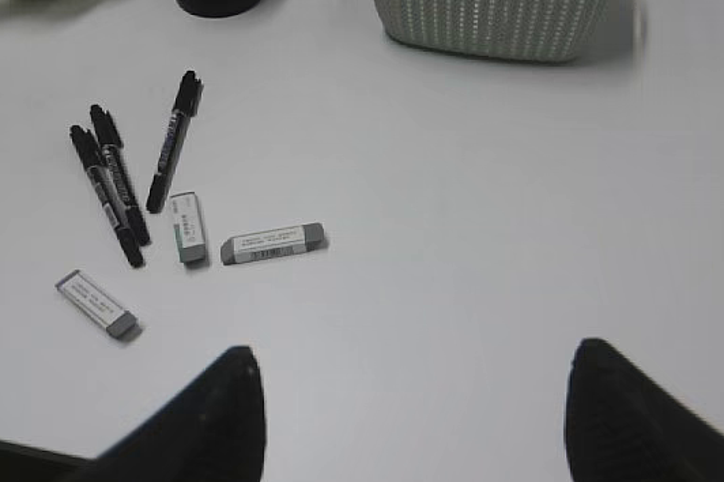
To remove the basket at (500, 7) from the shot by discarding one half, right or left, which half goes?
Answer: right
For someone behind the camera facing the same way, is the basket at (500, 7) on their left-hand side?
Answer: no
